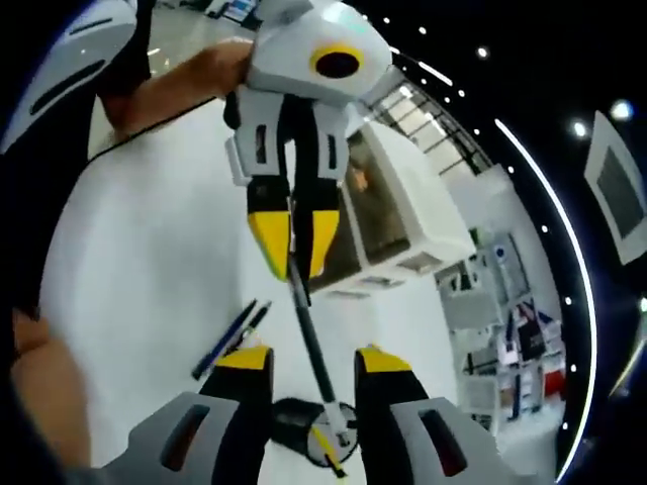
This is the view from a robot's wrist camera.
Which is the far one, the point at (465, 175) or the cup at (303, 425)? Answer: the point at (465, 175)
How far off is the point at (189, 154) from whoever took this picture? Answer: about 312 mm
How far is the pen at (308, 333) from me, looking through this camera? Answer: about 127 mm
Any idea how far the pen at (308, 333) is from the cup at (303, 425)? Answer: about 147 mm
Which has more distance from the camera: the point at (281, 86) or the point at (399, 322)? Answer: the point at (399, 322)
How much distance separates the camera from the point at (485, 160)? Answer: about 3758 mm
What's the depth of the point at (329, 362) in this frame? Answer: about 331 mm
